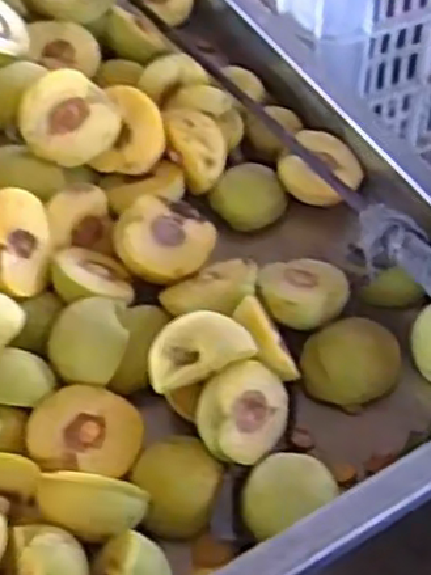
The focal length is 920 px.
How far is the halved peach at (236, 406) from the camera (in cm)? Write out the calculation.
Edges: (247, 360), (246, 466)
True size ~ 6.1 cm
Size in the image = sqrt((247 - 246)**2 + (466 - 360)**2) = 106 px
Depth = focal length * true size / size in the image = 920 * 6.1 / 106 = 52.9 cm
